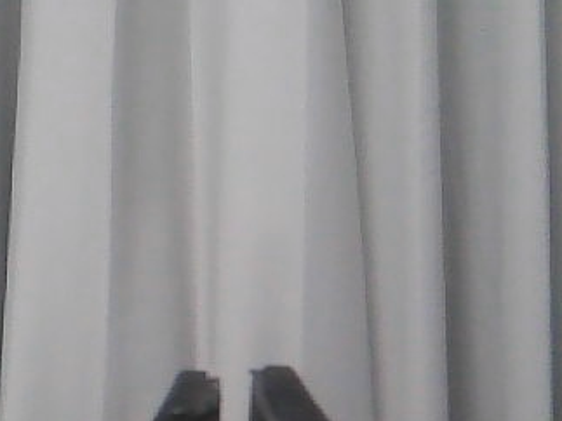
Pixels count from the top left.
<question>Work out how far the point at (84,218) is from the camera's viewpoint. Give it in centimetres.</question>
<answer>66.4 cm.</answer>
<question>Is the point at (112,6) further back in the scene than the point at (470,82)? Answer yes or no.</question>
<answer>No.</answer>
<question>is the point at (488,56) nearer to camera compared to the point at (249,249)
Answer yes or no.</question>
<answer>No.</answer>
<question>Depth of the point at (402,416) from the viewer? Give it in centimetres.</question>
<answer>78.0 cm.</answer>
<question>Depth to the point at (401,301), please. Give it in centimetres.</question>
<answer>78.2 cm.</answer>
